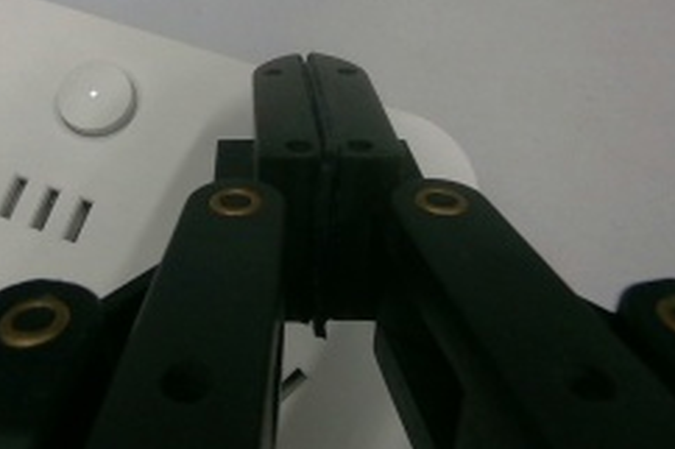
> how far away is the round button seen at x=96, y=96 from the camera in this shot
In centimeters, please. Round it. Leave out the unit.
11
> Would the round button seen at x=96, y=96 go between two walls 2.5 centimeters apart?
yes
